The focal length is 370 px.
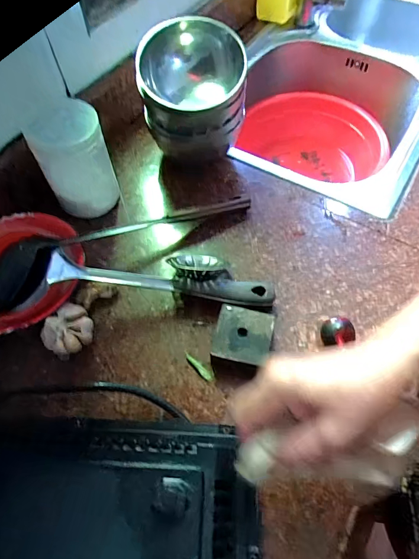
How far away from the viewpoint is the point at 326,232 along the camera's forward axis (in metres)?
0.484

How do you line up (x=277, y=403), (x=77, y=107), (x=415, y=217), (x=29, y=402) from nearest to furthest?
1. (x=277, y=403)
2. (x=29, y=402)
3. (x=77, y=107)
4. (x=415, y=217)

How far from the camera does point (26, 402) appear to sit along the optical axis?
14.46 inches

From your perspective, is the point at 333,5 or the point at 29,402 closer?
the point at 29,402

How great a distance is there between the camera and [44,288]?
385mm

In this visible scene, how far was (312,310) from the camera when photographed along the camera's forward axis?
0.427m

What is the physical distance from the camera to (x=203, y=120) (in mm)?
442

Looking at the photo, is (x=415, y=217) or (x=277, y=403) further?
(x=415, y=217)

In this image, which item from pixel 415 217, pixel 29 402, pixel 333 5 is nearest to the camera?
pixel 29 402

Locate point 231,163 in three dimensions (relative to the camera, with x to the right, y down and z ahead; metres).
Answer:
(0.032, -0.171, 0.542)

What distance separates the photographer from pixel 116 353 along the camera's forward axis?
0.405m

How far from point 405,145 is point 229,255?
0.357 m

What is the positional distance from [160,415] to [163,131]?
1.115 ft

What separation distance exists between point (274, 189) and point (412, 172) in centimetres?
21.3

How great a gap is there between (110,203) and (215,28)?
0.252m

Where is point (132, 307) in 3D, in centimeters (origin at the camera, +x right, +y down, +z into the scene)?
(-9.0, 3.2, 43.2)

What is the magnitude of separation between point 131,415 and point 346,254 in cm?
31.7

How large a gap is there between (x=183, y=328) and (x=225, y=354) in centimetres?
6.7

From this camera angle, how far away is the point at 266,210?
0.503 meters

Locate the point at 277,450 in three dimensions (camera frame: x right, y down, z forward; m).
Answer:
(0.046, 0.115, 0.248)

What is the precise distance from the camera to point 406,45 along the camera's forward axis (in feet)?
3.241

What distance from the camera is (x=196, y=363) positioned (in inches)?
15.46
